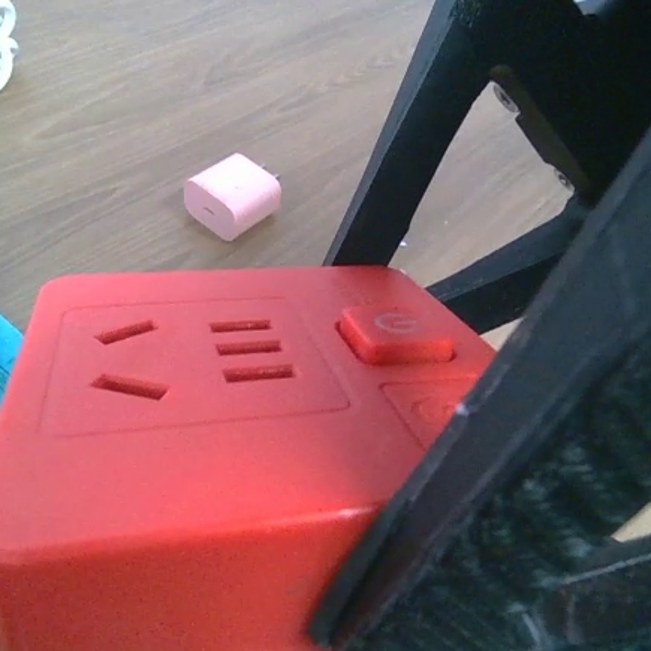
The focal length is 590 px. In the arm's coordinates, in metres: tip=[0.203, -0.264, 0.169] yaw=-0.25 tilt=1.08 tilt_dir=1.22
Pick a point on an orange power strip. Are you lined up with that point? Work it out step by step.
Orange power strip: at (210, 430)
Spot straight below the gripper: (300, 576)
Offset right in the picture ≈ -0.017 m
Offset up in the picture ≈ -0.001 m
Picture right, in the arm's axes = (cos(yaw), sin(yaw)) = (cos(-0.25), sin(-0.25)) = (0.969, -0.247)
Picture up, in the arm's axes = (-sin(yaw), cos(yaw)) = (0.247, 0.969)
Move = offset right × picture right + offset up × picture up = -0.017 × (0.969, -0.247) + (-0.001) × (0.247, 0.969) = (-0.017, 0.003) m
Target = tip + move = (0.203, -0.264) + (-0.017, 0.003) = (0.186, -0.261) m
Distance to move = √((-0.017)² + 0.003²) = 0.017 m
Lined up (within 0.02 m)? 0.017 < 0.02, so yes
